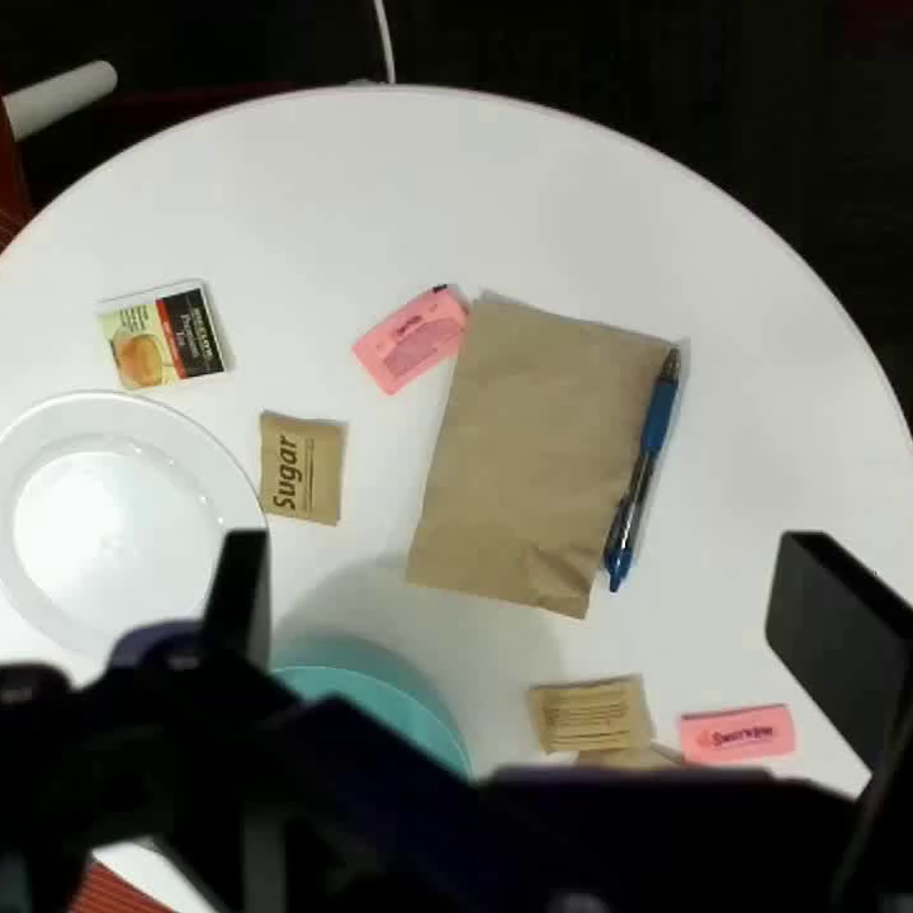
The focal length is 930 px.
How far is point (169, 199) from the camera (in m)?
0.479
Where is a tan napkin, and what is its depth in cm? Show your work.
Position in the image: (539, 457)
Opposite edges: (498, 597), (572, 319)
Size in the image = √((572 − 498)² + (597 − 319)²) = 288 px
Physical size ≈ 15.5 cm
Distance = focal length × physical size / size in the image = 930 × 15.5 / 288 = 50.1 cm
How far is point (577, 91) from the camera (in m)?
1.107
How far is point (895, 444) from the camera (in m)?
0.473
